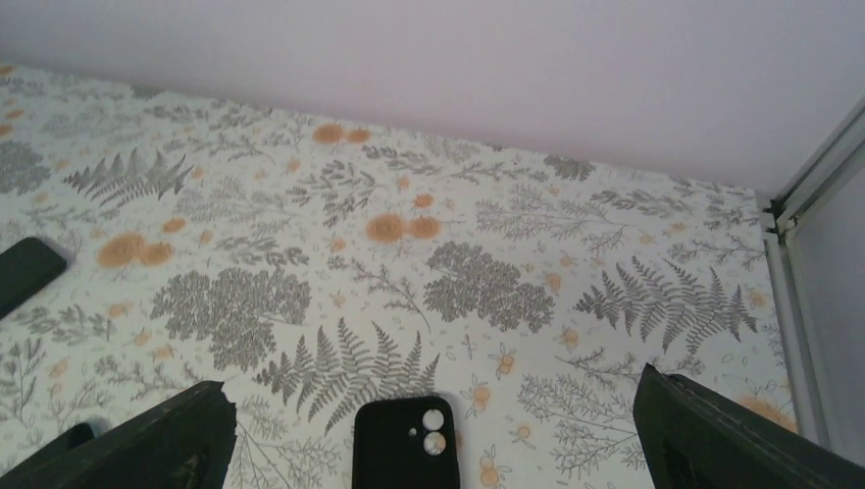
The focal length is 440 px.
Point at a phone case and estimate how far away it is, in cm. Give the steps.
Location: (392, 464)
Opposite edges: (354, 442), (455, 442)
Size in the image = 455 - 354 = 101 px
True size ~ 7.7 cm
Depth = focal length * true size / size in the image = 440 * 7.7 / 101 = 33.5 cm
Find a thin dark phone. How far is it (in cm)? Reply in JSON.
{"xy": [31, 262], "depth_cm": 43.9}
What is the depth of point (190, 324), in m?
0.402
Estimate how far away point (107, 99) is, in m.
0.626
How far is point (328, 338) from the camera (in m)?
0.388
